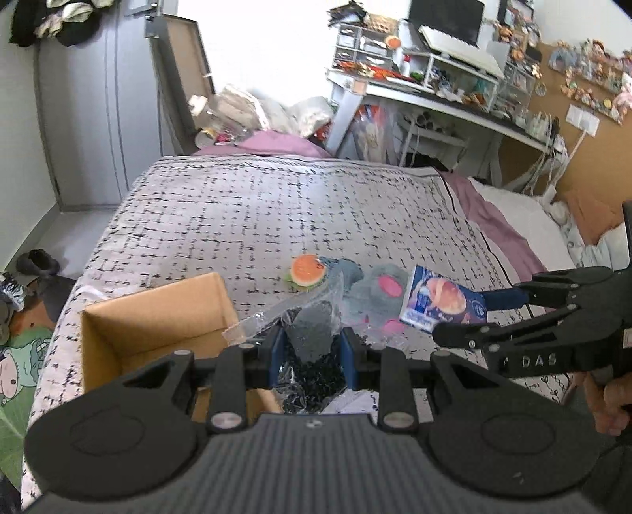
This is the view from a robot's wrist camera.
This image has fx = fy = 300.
depth to the bed at pixel x=277, y=206:
56.3 cm
estimated depth of the cluttered desk at pixel x=435, y=99:
73.3 cm
estimated depth of the open cardboard box at pixel x=158, y=316:
27.4 cm
est. distance the open cardboard box at pixel x=158, y=316 to the cluttered desk at pixel x=435, y=99:
89.2 cm
